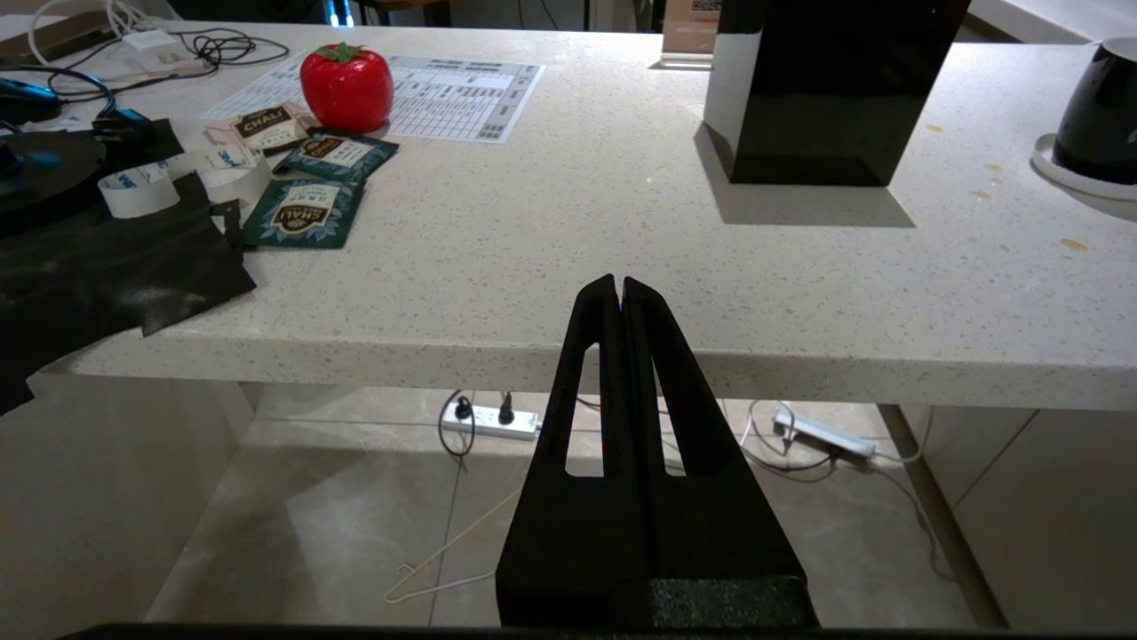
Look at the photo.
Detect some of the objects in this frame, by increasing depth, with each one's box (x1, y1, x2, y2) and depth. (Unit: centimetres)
- black cloth: [0, 174, 255, 414], 35.4 cm
- green tea packet: [244, 180, 363, 249], 42.0 cm
- black box: [704, 0, 970, 186], 42.5 cm
- white tape roll: [99, 146, 271, 225], 44.8 cm
- green tea packet: [274, 132, 399, 180], 48.1 cm
- red tomato: [300, 43, 394, 133], 49.9 cm
- white tape roll: [1032, 133, 1137, 201], 50.7 cm
- white power adapter: [122, 29, 200, 75], 65.0 cm
- white power strip: [774, 406, 876, 458], 132.7 cm
- white power strip: [442, 402, 539, 441], 134.9 cm

